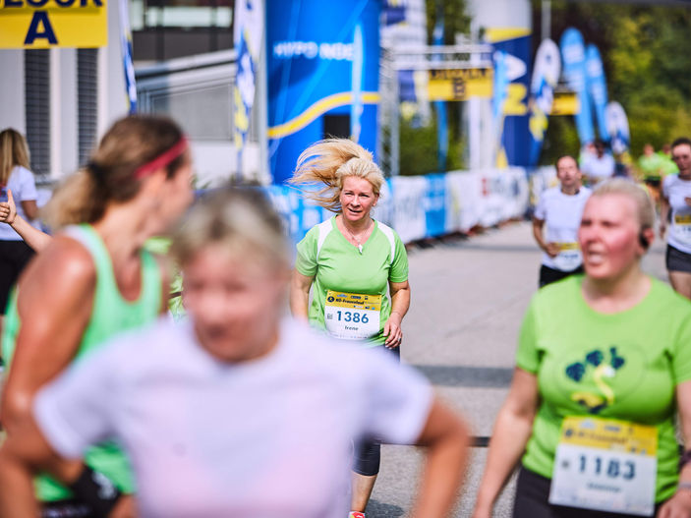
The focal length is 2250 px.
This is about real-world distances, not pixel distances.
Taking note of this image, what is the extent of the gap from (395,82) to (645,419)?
4364 centimetres

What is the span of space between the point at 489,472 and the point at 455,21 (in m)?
65.7

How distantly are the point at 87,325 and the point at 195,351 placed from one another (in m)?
0.72

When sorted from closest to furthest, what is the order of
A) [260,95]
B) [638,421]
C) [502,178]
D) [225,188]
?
[225,188], [638,421], [260,95], [502,178]

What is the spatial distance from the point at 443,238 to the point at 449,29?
26.9 m

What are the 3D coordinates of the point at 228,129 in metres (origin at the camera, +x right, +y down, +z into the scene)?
(-3.12, -3.46, 60.04)

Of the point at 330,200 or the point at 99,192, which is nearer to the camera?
the point at 99,192

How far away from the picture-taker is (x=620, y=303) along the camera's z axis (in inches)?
232

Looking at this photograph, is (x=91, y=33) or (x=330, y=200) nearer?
(x=330, y=200)

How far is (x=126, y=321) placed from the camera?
4.84 meters

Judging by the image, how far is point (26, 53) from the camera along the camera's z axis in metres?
31.5

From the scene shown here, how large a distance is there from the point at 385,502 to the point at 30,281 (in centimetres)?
683

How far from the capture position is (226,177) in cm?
528

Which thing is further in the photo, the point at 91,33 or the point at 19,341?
the point at 91,33

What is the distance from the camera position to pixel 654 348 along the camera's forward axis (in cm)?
576

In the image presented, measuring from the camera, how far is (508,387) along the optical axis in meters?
17.3

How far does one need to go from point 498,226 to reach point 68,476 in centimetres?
5025

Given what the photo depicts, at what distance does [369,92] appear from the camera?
38687 mm

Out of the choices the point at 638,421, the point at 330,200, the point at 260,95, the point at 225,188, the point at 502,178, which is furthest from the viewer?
the point at 502,178

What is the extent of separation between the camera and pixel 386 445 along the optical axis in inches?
553

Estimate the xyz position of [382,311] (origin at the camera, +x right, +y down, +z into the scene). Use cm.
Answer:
(18, 25, 1077)

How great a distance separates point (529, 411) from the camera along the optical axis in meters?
6.18

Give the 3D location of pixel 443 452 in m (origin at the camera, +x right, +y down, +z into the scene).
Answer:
(0.20, 0.40, 4.59)
